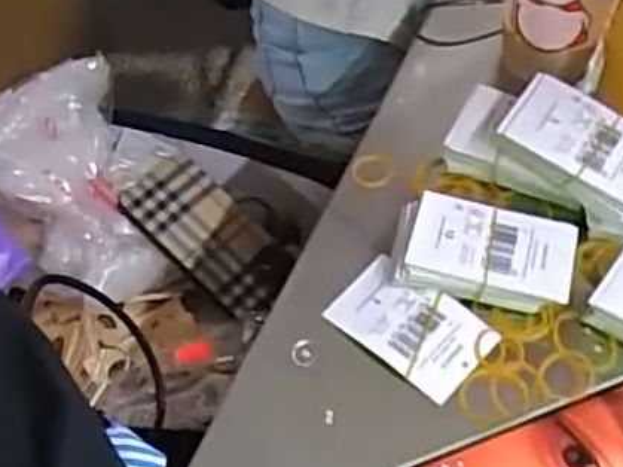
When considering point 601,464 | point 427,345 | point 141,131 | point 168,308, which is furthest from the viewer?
point 141,131

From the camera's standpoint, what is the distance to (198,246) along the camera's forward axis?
0.687 metres

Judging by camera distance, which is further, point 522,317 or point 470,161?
point 470,161

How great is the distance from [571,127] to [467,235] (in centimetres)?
8.4

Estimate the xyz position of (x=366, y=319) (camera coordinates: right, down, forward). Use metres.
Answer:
(0.028, 0.044, 0.452)

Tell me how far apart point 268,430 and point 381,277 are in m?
0.103

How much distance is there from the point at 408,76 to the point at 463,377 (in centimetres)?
22.7

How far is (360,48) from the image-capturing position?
691mm

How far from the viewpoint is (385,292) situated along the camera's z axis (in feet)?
1.503

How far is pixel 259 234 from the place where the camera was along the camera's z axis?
70.3 centimetres

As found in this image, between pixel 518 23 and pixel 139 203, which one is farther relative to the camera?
pixel 139 203

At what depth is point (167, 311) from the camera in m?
0.668

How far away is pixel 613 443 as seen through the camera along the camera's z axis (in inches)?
15.65

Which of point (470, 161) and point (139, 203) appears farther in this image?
point (139, 203)

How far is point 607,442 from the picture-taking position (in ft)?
1.307

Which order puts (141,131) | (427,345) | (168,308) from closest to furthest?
(427,345), (168,308), (141,131)

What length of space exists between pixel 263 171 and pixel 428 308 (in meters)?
0.343

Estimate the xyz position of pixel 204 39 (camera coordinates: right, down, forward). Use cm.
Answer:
(-22.9, -41.4, 187.4)

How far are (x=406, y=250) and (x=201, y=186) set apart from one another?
296 mm

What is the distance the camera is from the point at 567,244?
0.453 m

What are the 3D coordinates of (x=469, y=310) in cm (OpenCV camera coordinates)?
(8.0, 3.9, 45.2)

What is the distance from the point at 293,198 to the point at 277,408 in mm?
356

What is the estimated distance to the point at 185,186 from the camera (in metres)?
0.700
